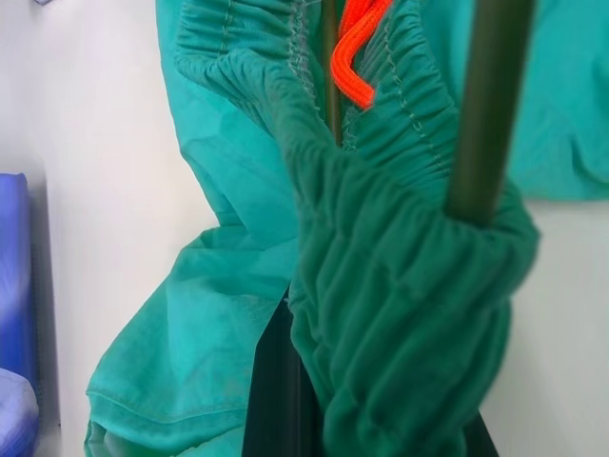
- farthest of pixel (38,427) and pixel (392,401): Pixel (38,427).
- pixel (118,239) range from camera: 11.6 inches.
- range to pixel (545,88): 6.0 inches.
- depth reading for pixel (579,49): 5.8 inches.
